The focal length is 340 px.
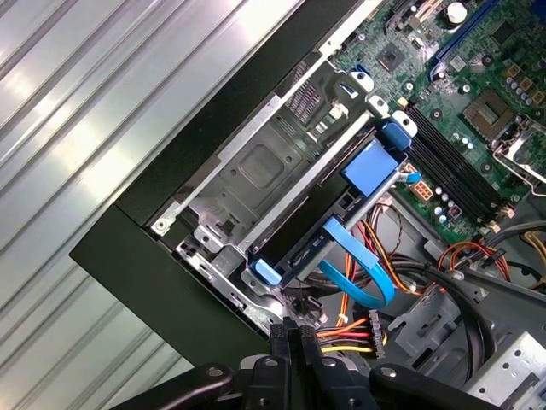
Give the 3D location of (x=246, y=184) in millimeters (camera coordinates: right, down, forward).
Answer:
(-26, -26, 341)

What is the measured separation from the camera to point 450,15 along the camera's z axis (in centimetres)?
32.3

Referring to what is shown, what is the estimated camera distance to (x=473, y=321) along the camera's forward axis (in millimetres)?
262

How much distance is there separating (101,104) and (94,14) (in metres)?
0.087

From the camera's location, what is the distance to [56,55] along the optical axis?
328 millimetres

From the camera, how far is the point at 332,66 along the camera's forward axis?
18.5cm

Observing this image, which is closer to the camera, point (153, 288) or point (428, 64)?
point (153, 288)

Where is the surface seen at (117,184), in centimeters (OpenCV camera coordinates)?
(-15.8, -2.5, 34.0)

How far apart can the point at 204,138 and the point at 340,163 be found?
0.254 ft

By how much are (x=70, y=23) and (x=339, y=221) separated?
0.331 meters

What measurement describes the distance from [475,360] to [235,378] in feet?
0.672

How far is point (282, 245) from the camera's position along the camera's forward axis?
0.194m

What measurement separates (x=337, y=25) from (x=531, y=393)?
0.237m

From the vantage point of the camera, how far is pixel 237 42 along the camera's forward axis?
338 mm

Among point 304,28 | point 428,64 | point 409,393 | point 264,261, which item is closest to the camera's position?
point 409,393

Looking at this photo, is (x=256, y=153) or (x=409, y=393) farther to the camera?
(x=256, y=153)

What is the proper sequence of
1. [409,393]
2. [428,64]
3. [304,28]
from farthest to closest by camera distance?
[428,64]
[304,28]
[409,393]

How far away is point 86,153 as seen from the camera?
33.6 cm

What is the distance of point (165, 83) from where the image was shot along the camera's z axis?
1.104 ft

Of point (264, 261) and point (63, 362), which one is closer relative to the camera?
point (264, 261)

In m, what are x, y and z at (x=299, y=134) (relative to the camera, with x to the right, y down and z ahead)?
(0.027, -0.075, 0.339)

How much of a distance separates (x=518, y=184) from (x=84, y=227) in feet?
1.456

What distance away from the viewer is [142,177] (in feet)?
0.547
